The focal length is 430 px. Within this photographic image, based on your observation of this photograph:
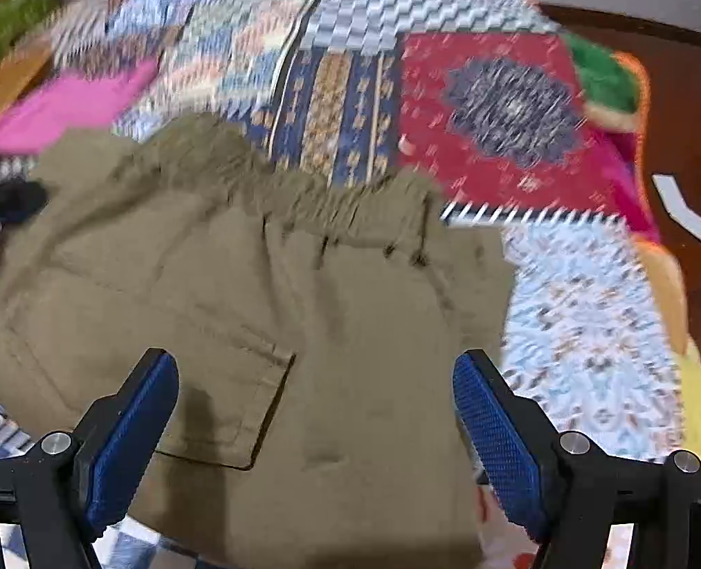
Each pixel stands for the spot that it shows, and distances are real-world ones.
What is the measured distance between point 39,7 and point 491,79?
5.733 feet

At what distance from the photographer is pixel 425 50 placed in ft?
1.052

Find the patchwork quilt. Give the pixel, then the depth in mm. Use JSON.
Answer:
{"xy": [501, 116], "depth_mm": 287}

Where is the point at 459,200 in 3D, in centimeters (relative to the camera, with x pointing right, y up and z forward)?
(6.7, 5.1, 25.3)

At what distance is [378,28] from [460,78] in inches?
4.27

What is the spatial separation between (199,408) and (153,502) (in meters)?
0.039

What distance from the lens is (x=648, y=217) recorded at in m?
0.287

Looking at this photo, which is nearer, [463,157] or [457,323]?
[457,323]

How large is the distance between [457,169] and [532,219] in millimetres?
59

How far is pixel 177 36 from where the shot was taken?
1.587 feet

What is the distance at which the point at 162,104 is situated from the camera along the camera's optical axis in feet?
1.034

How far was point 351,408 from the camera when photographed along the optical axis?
5.67 inches

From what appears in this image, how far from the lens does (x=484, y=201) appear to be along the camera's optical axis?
0.253 m

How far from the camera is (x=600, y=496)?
5.9 centimetres

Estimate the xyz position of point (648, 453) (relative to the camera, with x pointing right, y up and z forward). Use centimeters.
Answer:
(13.5, -7.8, 14.7)

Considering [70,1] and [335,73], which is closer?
[335,73]

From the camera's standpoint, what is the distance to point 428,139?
0.275 m

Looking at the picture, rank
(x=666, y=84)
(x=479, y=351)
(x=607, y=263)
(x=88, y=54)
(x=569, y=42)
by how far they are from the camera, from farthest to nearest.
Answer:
1. (x=666, y=84)
2. (x=88, y=54)
3. (x=569, y=42)
4. (x=607, y=263)
5. (x=479, y=351)

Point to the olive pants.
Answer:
[259, 289]
